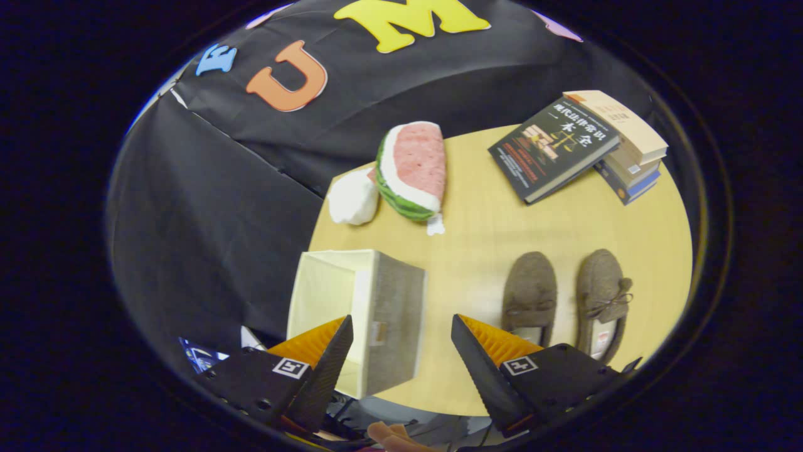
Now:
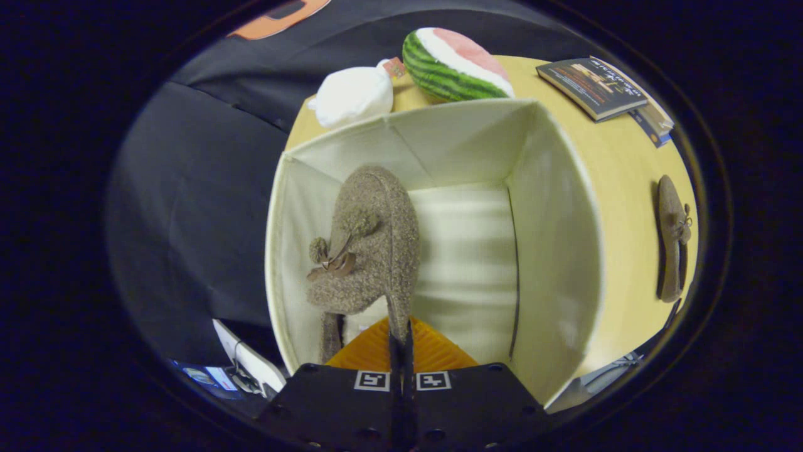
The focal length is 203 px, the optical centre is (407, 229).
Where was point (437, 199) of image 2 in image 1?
hidden
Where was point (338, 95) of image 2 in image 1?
[337, 204]
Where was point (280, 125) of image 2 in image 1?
[317, 191]
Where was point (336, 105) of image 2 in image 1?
[336, 212]
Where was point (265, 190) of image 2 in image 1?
[304, 242]
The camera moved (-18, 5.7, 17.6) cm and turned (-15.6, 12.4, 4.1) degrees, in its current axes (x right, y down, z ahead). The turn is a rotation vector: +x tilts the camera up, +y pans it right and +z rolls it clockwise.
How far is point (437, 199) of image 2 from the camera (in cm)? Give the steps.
Match in image 1: hidden, so can't triangulate
Depth by eye ≈ 24.8 cm
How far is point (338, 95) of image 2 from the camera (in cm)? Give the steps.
Match in image 1: (337, 204)
Lens distortion: too large to triangulate
Depth by eye ≈ 22.9 cm
